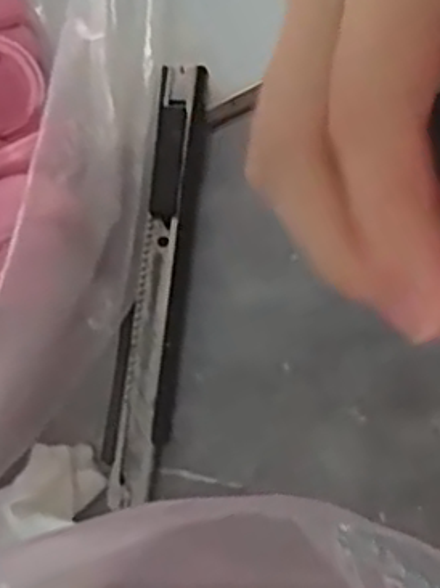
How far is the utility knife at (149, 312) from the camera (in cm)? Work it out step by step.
Opposite edges: (181, 67), (121, 509)
Actual size across the view ~ 12.2 cm
Size in the image = sqrt((181 - 121)**2 + (509 - 67)**2) = 446 px
Focal length ~ 900 px
Depth = focal length * actual size / size in the image = 900 * 12.2 / 446 = 24.6 cm
